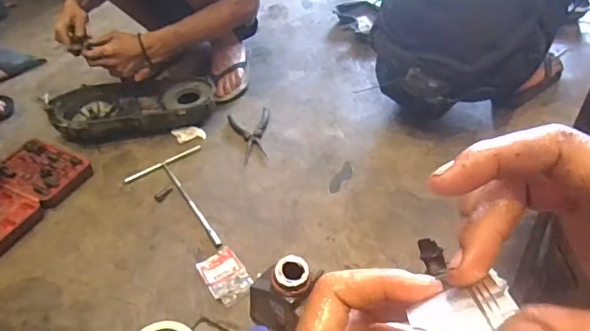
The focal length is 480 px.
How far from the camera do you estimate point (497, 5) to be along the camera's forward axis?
1.056 metres

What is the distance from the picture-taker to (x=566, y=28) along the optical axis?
57.27 inches

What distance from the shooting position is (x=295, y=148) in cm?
117.8

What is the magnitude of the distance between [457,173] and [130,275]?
0.902m

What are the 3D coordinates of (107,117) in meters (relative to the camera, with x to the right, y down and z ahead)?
(-0.510, -0.127, 1.303)

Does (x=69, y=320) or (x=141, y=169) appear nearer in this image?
(x=69, y=320)

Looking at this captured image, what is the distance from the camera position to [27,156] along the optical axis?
47.07 inches

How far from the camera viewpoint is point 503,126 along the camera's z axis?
1212mm

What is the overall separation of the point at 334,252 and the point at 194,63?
86.6 centimetres

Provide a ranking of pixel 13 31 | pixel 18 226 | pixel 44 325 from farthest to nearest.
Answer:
1. pixel 13 31
2. pixel 18 226
3. pixel 44 325

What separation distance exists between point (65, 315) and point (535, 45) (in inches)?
44.77

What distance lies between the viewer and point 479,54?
1.101 meters

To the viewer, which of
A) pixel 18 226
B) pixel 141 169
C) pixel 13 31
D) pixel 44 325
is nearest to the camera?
pixel 44 325

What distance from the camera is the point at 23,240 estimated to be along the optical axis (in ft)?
3.358

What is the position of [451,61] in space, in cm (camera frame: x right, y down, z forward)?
(35.4, -23.1, 110.0)

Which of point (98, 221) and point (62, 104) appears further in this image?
point (62, 104)

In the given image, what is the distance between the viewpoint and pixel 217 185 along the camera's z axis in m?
1.099

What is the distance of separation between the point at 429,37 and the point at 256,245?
0.590 meters

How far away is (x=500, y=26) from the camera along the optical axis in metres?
1.077

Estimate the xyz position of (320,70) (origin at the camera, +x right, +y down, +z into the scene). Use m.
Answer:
(0.075, -0.280, 1.443)

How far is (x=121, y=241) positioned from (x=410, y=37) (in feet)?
2.538

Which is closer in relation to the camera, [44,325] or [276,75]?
[44,325]

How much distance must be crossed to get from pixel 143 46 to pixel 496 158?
113.8 centimetres
